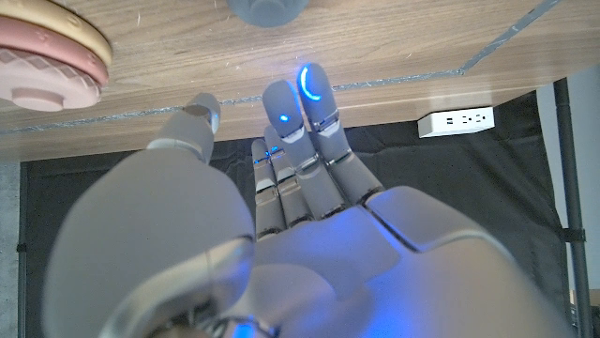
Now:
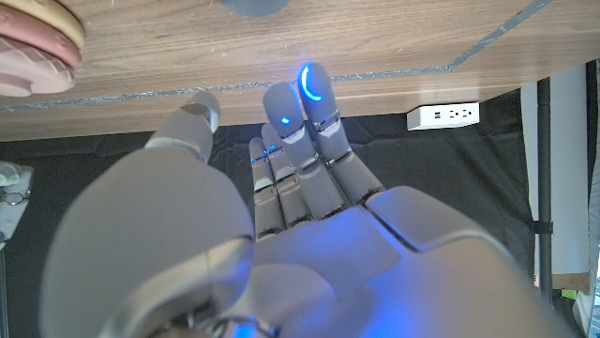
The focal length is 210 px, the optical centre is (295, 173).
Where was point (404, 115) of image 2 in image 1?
[415, 122]
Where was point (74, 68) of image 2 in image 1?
[102, 84]
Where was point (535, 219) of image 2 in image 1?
[565, 226]
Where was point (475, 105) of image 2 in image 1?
[489, 110]
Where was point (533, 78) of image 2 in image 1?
[549, 79]
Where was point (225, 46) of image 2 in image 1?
[239, 59]
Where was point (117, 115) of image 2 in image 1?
[136, 131]
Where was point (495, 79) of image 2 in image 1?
[509, 81]
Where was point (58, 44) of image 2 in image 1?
[89, 62]
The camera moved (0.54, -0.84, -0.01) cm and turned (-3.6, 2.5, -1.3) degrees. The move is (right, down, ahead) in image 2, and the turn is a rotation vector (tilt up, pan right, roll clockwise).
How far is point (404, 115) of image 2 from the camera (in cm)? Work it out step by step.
Match in image 1: (415, 122)
Lens distortion: small
Corrected for the turn = (415, 122) rotated by (3.6, -2.5, 1.3) degrees = (406, 112)
Shift in y = 112 - 115 = -3 px, too small to triangulate
Depth ≈ 57.6 cm
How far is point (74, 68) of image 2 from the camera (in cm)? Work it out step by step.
Match in image 1: (102, 84)
Lens distortion: small, but non-square pixels can throw off triangulation
Depth ≈ 18.0 cm
